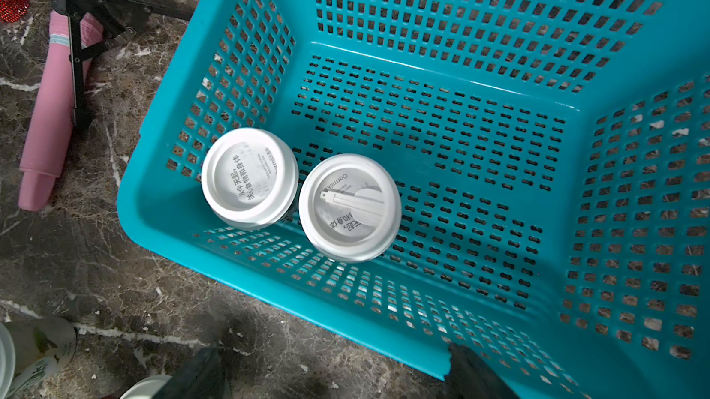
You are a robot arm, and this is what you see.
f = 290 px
Input: Is the horizontal gap from the basket located at x=516, y=65 to the left edge bigger than half the image width?
Output: yes
Input: If the frame were rotated by two half-turns, where would the yogurt cup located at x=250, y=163 sit relative to the pink slim bottle located at x=50, y=126, left or right?
Output: right
Input: If you scanned the image starting at its right edge, which would you reach last, the yogurt cup or the pink slim bottle located at x=50, y=126?
Output: the pink slim bottle
